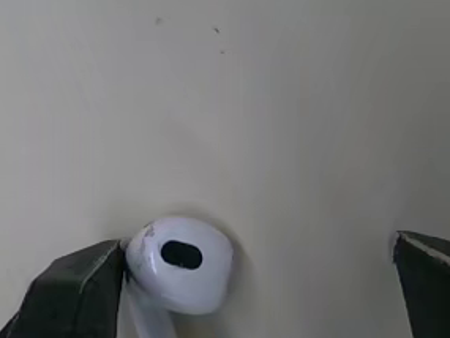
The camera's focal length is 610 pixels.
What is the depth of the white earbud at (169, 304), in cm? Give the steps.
Physical size ≈ 1.5 cm
Edges: (129, 303), (217, 307)
Apparent size = √((217 - 129)² + (307 - 303)²) = 88 px
Distance from the camera = focal length · physical size / apparent size = 610 · 1.5 / 88 = 10.4 cm
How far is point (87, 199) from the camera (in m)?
0.10
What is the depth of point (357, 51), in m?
0.10
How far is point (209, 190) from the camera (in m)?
0.10
